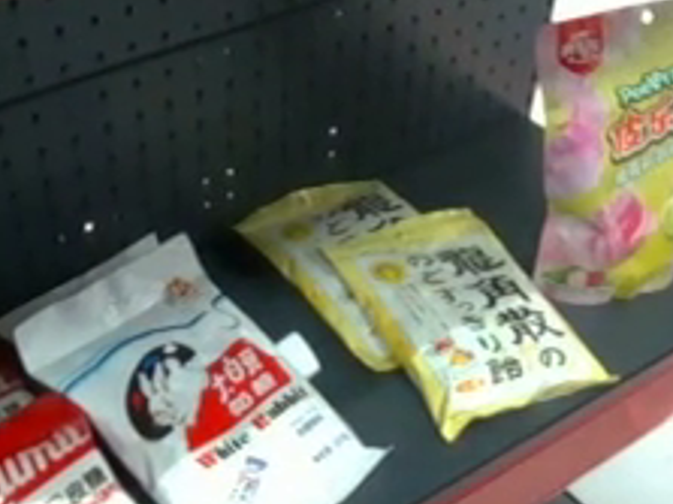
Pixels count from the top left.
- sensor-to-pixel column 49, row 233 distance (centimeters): 67.1
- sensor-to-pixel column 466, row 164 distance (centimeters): 86.1
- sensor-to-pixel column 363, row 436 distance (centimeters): 62.1
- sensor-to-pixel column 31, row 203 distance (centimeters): 65.1
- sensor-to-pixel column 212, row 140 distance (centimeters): 72.3
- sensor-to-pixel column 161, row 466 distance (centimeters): 55.4
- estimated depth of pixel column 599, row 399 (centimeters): 66.1
